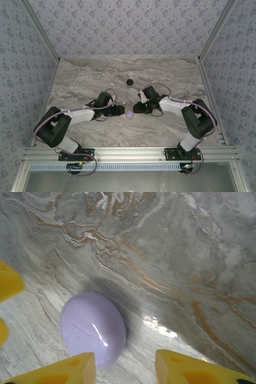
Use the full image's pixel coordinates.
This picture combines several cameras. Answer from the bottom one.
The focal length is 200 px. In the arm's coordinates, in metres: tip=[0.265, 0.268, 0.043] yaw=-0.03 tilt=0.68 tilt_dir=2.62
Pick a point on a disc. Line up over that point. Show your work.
Disc: pixel (93, 327)
Spot straight below the gripper: (152, 339)
Gap right in the picture ≈ -0.026 m
Gap up in the picture ≈ 0.008 m
Picture right, in the arm's axes = (cos(yaw), sin(yaw)) = (cos(-0.03), sin(-0.03)) = (1.000, -0.030)
Picture up, in the arm's axes = (-sin(yaw), cos(yaw)) = (0.030, 1.000)
Move = gap right × picture right + gap up × picture up = -0.026 × (1.000, -0.030) + 0.008 × (0.030, 1.000) = (-0.026, 0.009) m
Goal = tip + move = (0.265, 0.268) + (-0.026, 0.009) = (0.239, 0.277) m
Distance to move = √((-0.026)² + 0.009²) = 0.028 m
Lined up already (within 0.02 m)? 0.028 ≥ 0.02, so no
